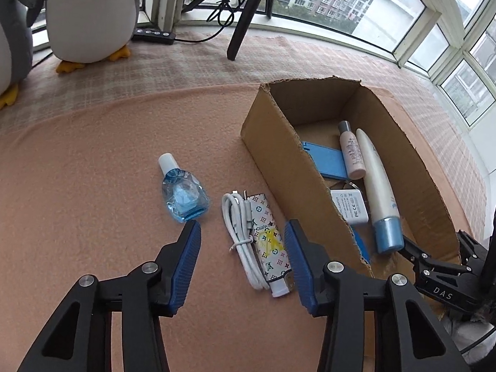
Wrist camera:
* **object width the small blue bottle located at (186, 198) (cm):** 2.7
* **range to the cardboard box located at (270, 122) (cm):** 15.9
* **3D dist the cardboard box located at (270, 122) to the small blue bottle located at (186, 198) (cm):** 8.1
